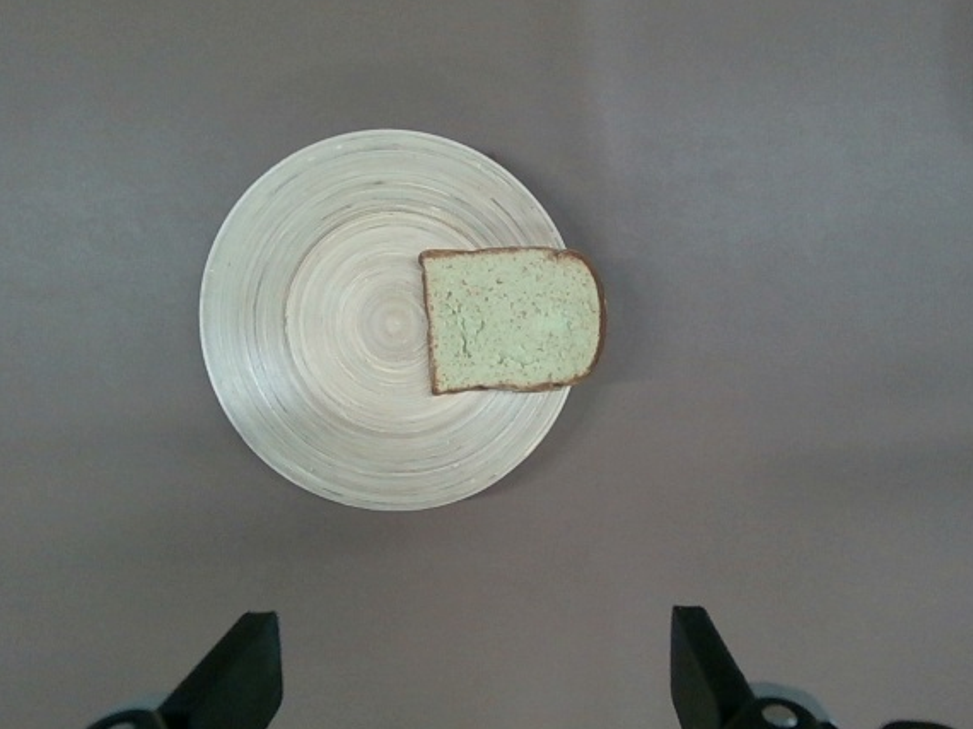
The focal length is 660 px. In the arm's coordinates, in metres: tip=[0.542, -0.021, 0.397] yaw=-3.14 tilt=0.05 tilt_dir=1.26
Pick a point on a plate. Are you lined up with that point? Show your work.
Plate: at (313, 294)
Spot straight below the gripper: (515, 388)
Error right in the image ≈ -0.168 m
Error up in the image ≈ 0.075 m
Image right, in the arm's axes = (cos(yaw), sin(yaw)) = (cos(-3.14), sin(-3.14)) = (-1.000, -0.002)
Image up, in the arm's axes = (-sin(yaw), cos(yaw)) = (0.002, -1.000)
Move = error right × image right + error up × image up = -0.168 × (-1.000, -0.002) + 0.075 × (0.002, -1.000) = (0.168, -0.075) m
Goal = tip + move = (0.542, -0.021) + (0.168, -0.075) = (0.710, -0.096) m
Length of the move = √(0.168² + (-0.075)²) = 0.184 m
Lined up (within 0.02 m)? 0.184 ≥ 0.02, so no
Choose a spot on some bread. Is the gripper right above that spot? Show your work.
Bread: at (518, 313)
Spot straight below the gripper: (515, 388)
Error right in the image ≈ 0.003 m
Error up in the image ≈ 0.059 m
Image right, in the arm's axes = (cos(yaw), sin(yaw)) = (cos(-3.14), sin(-3.14)) = (-1.000, -0.002)
Image up, in the arm's axes = (-sin(yaw), cos(yaw)) = (0.002, -1.000)
Move = error right × image right + error up × image up = 0.003 × (-1.000, -0.002) + 0.059 × (0.002, -1.000) = (-0.003, -0.059) m
Goal = tip + move = (0.542, -0.021) + (-0.003, -0.059) = (0.539, -0.080) m
Length of the move = √((-0.003)² + (-0.059)²) = 0.059 m
Lined up (within 0.02 m)? 0.059 ≥ 0.02, so no
